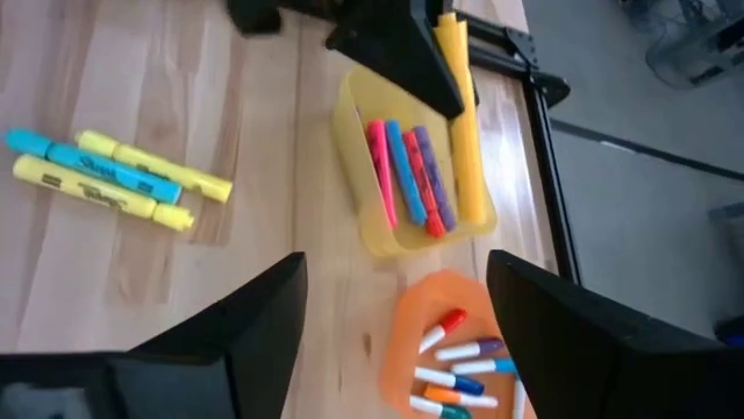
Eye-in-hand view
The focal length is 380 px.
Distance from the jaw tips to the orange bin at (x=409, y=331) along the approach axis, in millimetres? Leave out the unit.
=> 200
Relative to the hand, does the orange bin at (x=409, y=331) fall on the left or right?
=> right
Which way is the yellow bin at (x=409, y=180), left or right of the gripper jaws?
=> right
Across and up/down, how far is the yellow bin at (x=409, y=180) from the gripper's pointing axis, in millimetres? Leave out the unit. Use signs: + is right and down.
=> [32, 61]
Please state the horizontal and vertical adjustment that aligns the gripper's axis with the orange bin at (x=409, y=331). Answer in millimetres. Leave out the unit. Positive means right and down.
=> [27, 179]
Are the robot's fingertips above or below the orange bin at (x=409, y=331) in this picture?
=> above
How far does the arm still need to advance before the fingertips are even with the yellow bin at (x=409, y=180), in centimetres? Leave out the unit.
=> 30.2
